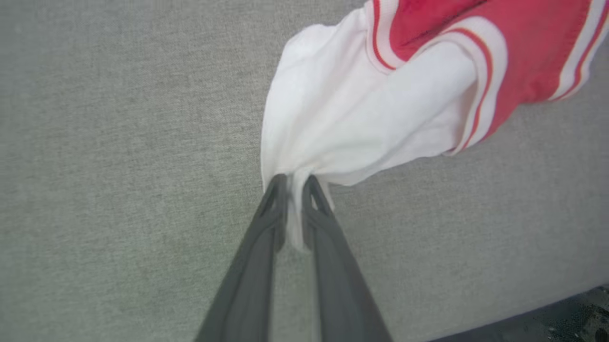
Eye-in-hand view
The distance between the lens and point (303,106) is 11.7 centimeters.
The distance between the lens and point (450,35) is 9.3 centimeters.
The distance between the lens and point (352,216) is 13.3 centimeters.
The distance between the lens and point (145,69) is 13.7 centimeters.
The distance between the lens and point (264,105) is 13.6 centimeters.
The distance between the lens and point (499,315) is 13.2 centimeters.
